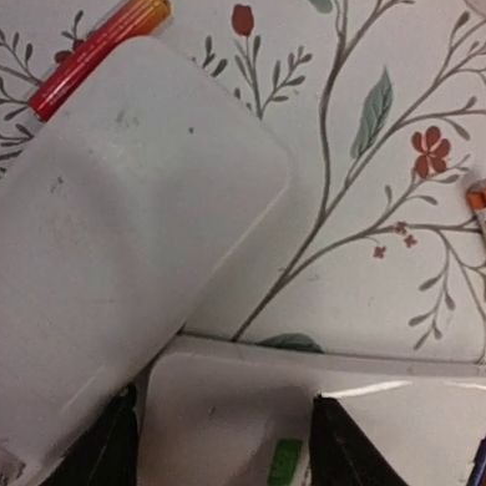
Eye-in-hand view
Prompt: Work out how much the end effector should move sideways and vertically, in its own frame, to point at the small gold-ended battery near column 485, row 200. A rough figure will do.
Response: right 77 millimeters; up 40 millimeters

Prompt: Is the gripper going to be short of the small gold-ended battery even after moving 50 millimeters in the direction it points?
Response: nope

